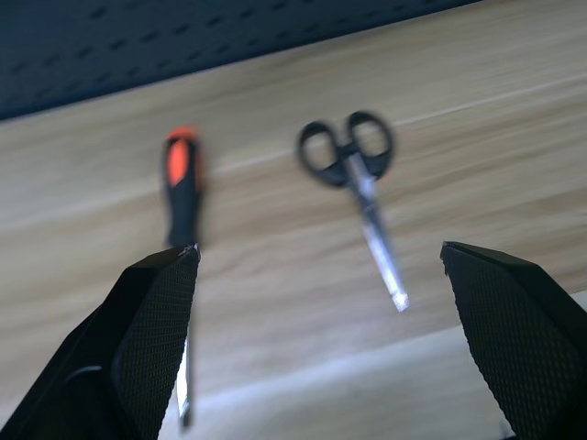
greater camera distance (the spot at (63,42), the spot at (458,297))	spot at (63,42)
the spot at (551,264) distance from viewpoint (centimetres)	21.0
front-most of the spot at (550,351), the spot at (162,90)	spot at (550,351)
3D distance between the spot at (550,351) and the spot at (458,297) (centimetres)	3.3
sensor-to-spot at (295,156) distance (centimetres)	25.8
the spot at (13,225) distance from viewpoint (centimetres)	25.7
